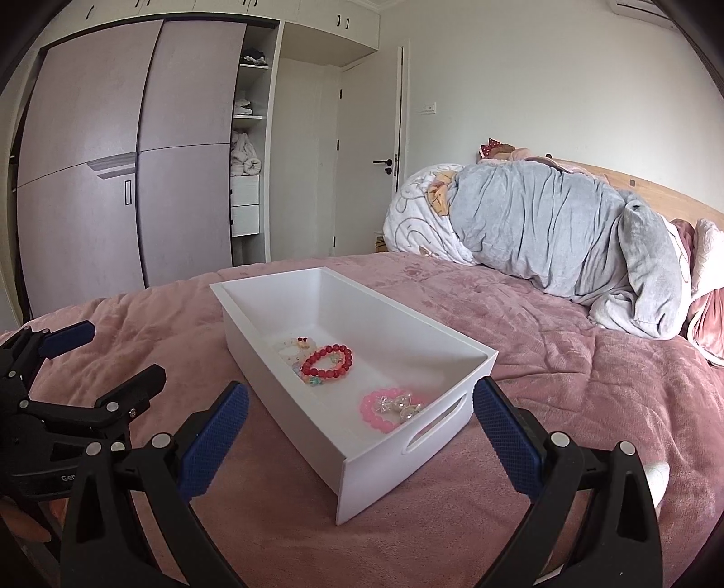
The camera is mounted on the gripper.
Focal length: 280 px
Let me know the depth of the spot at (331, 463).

about 16 cm

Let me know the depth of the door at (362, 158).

about 209 cm

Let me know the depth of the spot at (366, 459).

about 14 cm

